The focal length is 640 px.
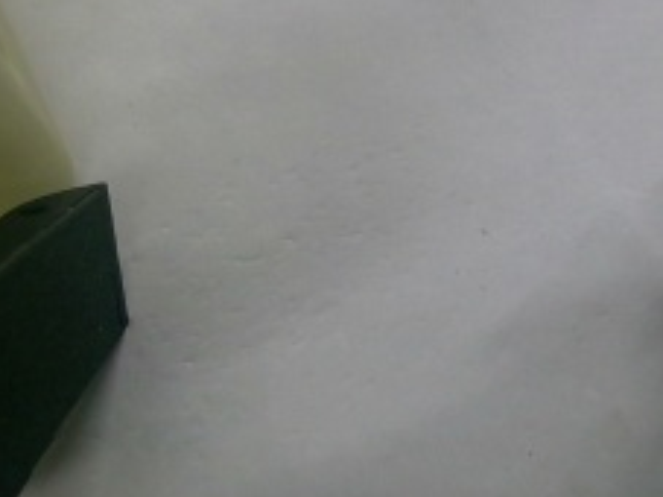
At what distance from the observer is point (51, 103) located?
0.117m

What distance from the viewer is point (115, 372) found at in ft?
0.322

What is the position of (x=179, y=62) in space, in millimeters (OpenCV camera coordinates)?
(-28, -35, 119)

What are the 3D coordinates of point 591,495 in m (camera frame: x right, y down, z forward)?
(0.036, 0.035, 0.087)

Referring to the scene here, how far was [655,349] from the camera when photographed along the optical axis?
3.72 inches

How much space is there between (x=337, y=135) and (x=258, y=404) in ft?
0.156

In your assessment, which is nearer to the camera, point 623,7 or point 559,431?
point 559,431

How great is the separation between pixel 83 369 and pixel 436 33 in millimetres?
85

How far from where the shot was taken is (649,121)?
0.361ft

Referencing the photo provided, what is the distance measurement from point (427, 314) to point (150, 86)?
65mm

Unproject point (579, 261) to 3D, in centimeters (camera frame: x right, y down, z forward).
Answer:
(4.0, 0.2, 10.1)

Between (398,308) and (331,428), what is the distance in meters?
0.021

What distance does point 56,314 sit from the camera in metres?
0.077

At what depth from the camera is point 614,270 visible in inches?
3.92

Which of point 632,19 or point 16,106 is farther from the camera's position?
point 632,19

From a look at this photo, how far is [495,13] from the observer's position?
0.121 metres

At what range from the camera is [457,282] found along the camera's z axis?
100 millimetres

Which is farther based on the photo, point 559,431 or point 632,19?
point 632,19

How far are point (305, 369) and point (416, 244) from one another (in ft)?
0.088

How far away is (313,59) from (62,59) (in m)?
0.047

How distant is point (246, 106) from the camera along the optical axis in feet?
0.377
